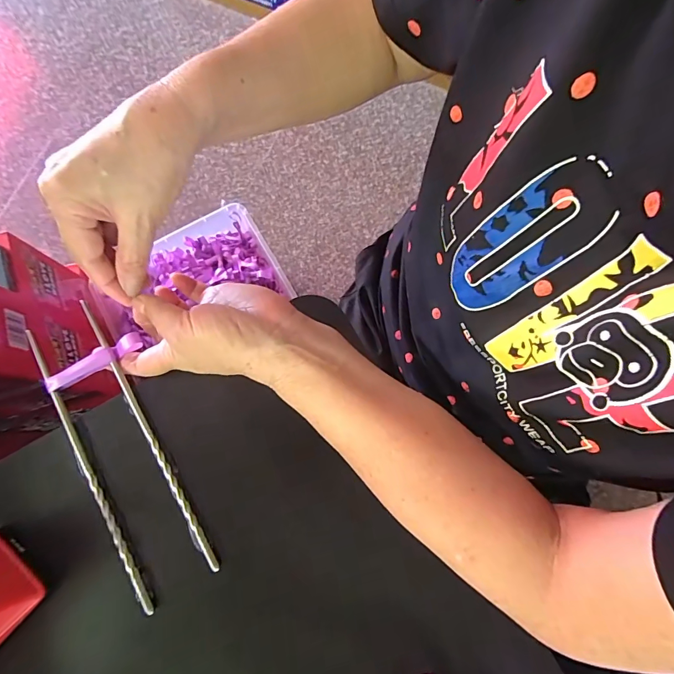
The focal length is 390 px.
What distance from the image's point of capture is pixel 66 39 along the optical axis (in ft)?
4.535

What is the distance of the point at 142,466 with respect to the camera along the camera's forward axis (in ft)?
0.967

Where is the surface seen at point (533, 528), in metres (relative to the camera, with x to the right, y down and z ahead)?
(0.111, 0.108, 0.220)

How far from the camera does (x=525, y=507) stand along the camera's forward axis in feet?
0.754

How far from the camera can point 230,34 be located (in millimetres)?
1355

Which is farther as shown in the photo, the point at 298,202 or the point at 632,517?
the point at 298,202

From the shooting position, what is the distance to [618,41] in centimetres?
15.6

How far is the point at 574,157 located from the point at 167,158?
8.48 inches

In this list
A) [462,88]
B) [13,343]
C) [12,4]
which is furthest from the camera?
[12,4]

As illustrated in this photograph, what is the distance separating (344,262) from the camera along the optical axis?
1.144 m

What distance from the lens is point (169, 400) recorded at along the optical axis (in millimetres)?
297

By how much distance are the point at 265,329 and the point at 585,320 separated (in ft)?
0.590

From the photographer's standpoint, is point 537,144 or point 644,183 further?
point 537,144

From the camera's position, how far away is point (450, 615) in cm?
28.3

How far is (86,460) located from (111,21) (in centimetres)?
172.4

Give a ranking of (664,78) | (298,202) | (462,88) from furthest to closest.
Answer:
(298,202) > (462,88) > (664,78)

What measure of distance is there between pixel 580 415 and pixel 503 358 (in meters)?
0.055

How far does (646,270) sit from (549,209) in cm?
5.4

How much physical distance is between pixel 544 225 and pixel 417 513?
17.6 cm

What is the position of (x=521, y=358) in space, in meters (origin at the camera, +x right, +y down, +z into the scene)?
(0.111, 0.013, 0.235)

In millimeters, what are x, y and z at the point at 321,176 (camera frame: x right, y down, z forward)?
(-47, -488, 1211)

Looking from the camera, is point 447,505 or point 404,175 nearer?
point 447,505

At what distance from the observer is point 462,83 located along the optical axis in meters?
0.235
